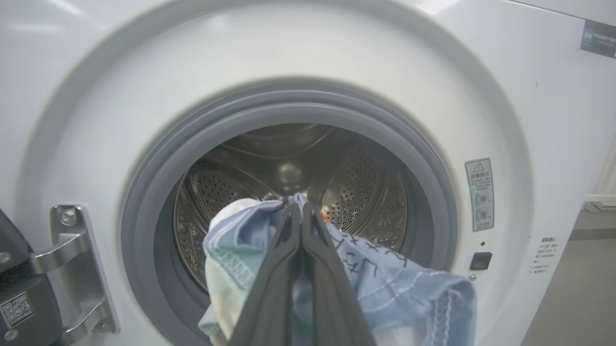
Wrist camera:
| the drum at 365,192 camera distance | 22.0 inches |
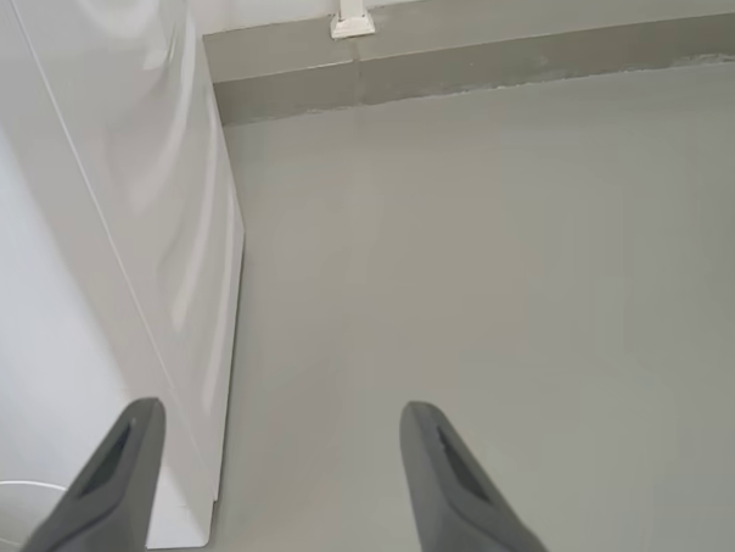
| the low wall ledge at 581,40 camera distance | 35.6 inches |
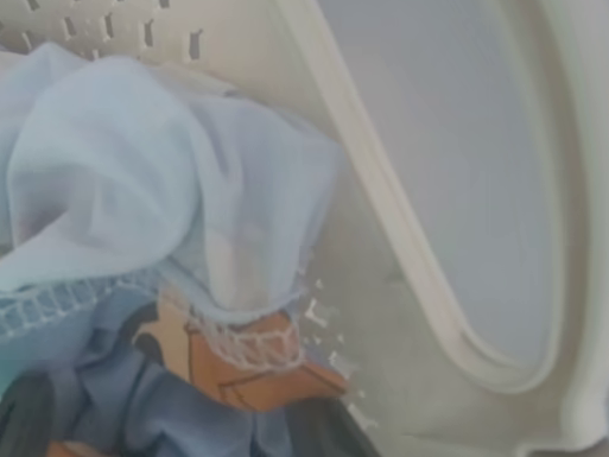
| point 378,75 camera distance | 9.7 inches |
